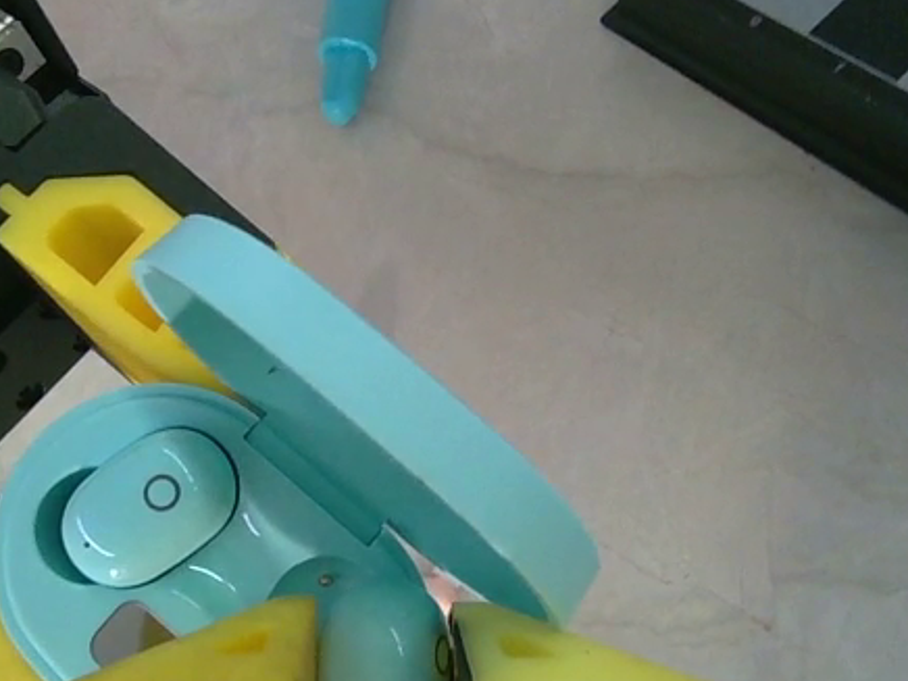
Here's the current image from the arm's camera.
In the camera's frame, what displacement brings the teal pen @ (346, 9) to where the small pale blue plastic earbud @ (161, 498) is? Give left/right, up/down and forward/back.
1.1 centimetres to the left, then 18.8 centimetres down, then 33.0 centimetres back
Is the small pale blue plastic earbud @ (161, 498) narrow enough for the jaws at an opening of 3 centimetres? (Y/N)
Y
